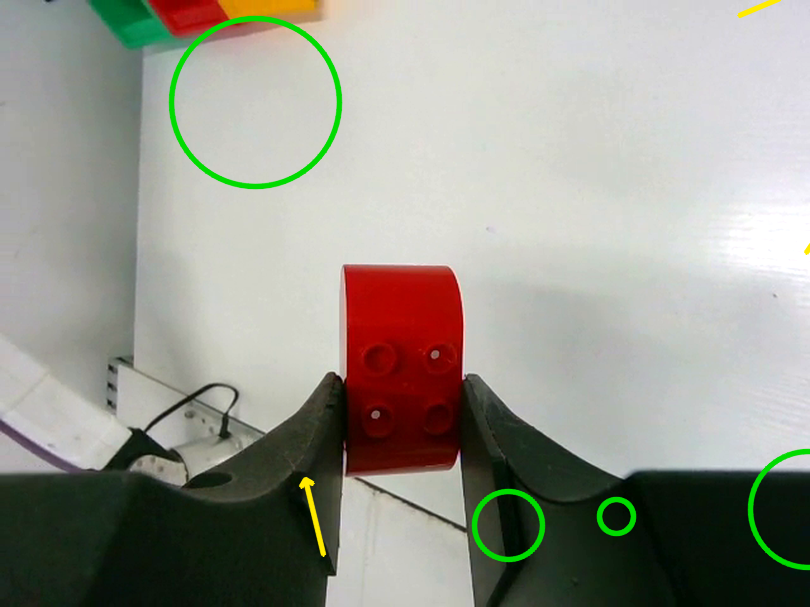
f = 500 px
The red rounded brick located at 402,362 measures 3.1 centimetres across.
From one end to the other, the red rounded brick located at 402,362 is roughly 5.8 centimetres.
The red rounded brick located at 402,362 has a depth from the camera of 13.1 centimetres.
